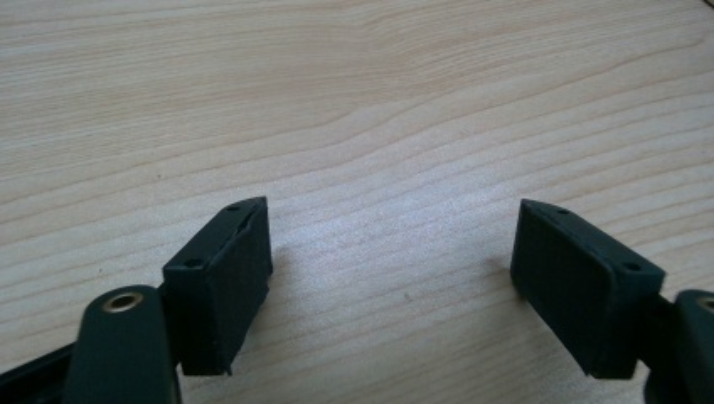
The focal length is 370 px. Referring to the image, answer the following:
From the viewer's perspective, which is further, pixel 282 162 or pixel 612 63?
pixel 612 63

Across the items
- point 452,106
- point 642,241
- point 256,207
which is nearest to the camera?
point 256,207

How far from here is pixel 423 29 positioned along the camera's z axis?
0.526ft

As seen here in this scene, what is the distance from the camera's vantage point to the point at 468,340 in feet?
0.325

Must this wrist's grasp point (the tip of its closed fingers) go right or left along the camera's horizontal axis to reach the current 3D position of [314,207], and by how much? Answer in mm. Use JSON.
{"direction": "left", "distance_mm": 23}

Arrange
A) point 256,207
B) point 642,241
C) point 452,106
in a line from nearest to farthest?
point 256,207 < point 642,241 < point 452,106

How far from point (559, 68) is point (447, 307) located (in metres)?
0.113

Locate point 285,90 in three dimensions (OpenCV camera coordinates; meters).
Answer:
(-0.028, -0.044, 0.142)

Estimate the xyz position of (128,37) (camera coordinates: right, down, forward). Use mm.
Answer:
(-98, -71, 156)

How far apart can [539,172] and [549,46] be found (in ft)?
0.222

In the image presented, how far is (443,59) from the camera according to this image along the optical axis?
0.151 meters

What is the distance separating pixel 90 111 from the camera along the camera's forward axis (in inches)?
5.35

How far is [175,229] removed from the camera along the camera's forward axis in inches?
4.47

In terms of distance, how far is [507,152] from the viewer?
129mm

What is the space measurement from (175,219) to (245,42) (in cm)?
8.4

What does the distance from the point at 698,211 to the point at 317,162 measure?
126 millimetres

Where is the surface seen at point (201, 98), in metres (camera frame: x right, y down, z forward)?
(-0.060, -0.040, 0.140)

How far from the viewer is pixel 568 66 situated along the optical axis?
150 mm

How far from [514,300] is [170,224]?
10.6 centimetres

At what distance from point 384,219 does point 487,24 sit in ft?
0.357

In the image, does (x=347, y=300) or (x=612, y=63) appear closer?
(x=347, y=300)

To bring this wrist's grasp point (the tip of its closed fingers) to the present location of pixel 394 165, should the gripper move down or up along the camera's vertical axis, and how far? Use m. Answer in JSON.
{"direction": "up", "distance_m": 0.020}

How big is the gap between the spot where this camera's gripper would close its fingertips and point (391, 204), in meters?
0.009

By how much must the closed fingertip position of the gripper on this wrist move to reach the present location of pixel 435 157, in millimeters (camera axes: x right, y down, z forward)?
(18, -23, 14)

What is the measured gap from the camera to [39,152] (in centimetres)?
12.7

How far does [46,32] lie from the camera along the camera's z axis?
0.157 meters
